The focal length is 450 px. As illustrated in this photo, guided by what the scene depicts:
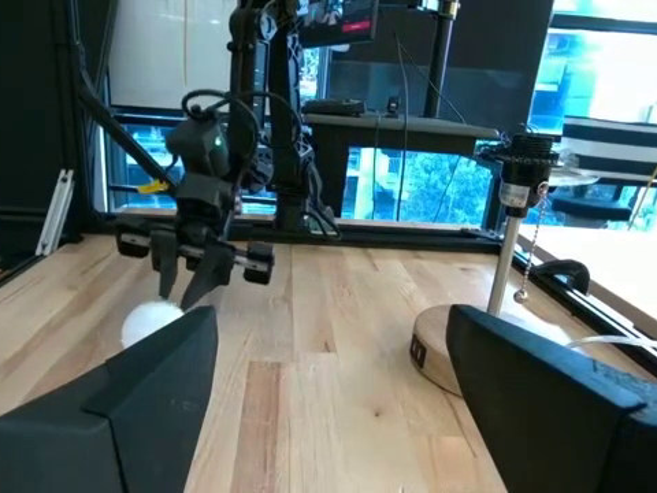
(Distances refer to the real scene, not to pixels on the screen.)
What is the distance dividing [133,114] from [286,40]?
8.760ft

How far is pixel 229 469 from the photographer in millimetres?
297

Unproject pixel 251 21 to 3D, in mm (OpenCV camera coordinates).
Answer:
(-95, -274, 532)

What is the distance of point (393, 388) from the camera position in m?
0.405

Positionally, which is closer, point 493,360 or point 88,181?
point 493,360

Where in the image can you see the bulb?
(151,325)

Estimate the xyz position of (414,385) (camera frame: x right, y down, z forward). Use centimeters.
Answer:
(7.7, 12.7, 41.3)

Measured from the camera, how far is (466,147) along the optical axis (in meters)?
1.094

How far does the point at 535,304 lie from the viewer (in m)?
0.610

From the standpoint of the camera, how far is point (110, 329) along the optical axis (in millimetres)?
446

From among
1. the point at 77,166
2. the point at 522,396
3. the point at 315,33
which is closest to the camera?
the point at 522,396

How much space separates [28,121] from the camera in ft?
7.721

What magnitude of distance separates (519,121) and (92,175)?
10.992ft

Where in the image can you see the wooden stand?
(451, 359)

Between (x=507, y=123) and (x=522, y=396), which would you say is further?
(x=507, y=123)

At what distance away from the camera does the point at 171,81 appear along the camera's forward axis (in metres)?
2.775

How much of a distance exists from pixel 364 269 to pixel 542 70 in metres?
3.500

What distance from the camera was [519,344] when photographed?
82 mm

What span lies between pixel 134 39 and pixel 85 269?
2.645 metres
